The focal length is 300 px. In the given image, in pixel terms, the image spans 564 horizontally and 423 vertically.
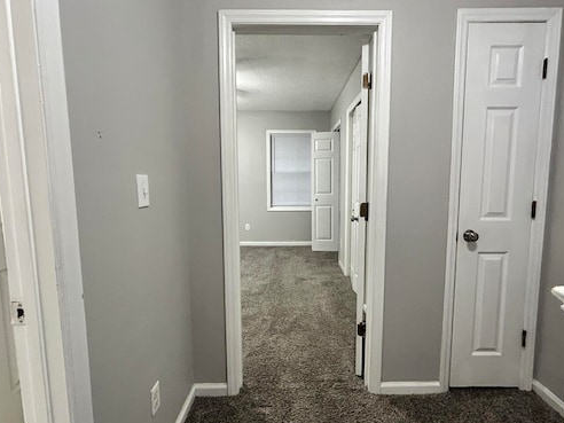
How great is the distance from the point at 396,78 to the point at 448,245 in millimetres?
945

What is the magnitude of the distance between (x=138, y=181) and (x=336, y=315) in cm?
214

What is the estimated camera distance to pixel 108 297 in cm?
94

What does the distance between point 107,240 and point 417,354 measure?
168cm

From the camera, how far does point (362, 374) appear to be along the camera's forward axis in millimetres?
1825

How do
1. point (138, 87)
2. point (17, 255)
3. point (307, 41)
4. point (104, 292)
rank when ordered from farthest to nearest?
point (307, 41), point (138, 87), point (104, 292), point (17, 255)

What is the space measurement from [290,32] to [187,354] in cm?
182

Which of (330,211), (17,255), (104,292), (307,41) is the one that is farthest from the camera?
(330,211)

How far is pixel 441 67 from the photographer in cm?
150

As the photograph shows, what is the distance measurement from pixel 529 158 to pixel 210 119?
1709mm

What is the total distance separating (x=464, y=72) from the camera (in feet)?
4.92

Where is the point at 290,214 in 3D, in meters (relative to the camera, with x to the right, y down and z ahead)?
(0.17, 0.06, 5.52)

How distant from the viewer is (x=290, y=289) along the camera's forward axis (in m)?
3.33

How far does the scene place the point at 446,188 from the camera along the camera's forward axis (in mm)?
1568

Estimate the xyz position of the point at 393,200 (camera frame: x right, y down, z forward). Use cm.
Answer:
(61, -6, 159)

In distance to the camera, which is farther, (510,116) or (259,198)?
(259,198)

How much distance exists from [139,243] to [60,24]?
69cm

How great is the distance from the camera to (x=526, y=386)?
165 cm

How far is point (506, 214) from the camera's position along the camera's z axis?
1.57 meters

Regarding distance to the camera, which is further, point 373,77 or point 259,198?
point 259,198

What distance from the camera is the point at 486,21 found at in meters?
1.46

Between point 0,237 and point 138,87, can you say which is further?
point 0,237

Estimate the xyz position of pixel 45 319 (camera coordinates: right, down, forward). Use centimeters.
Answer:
(-58, 26, 75)
